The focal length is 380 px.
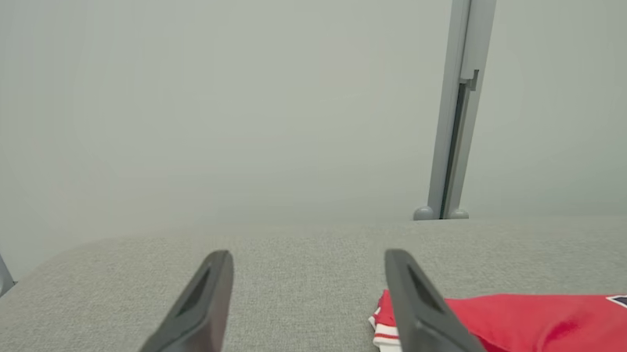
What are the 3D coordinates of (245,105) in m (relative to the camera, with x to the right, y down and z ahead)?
(-0.122, -0.124, 0.715)

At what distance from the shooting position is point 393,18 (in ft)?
2.181

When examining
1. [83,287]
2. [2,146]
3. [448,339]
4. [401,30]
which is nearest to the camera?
[448,339]

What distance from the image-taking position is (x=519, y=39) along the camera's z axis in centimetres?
65.7

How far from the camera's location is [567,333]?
0.669ft

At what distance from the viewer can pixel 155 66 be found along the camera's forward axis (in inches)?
27.25

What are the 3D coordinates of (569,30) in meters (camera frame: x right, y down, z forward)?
(0.418, -0.238, 0.649)

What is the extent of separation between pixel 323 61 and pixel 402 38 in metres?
0.136

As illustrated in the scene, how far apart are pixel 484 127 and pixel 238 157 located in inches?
18.07

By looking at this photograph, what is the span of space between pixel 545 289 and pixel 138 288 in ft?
1.197

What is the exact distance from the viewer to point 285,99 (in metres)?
0.712

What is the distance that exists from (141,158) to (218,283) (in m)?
0.733

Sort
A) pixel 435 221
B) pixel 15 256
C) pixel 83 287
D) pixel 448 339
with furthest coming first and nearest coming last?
1. pixel 15 256
2. pixel 435 221
3. pixel 83 287
4. pixel 448 339

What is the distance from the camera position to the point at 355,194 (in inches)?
30.56

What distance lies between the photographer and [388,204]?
78.4 cm

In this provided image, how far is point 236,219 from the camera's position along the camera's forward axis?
0.786 meters

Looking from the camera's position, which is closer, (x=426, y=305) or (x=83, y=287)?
(x=426, y=305)

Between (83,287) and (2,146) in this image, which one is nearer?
(83,287)

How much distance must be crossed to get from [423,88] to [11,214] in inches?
34.18

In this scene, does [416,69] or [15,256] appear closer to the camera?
[416,69]

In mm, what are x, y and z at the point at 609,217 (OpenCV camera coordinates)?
(369, 51, 463)

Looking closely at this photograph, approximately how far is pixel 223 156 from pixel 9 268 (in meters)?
0.587

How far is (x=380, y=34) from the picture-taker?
67.4cm
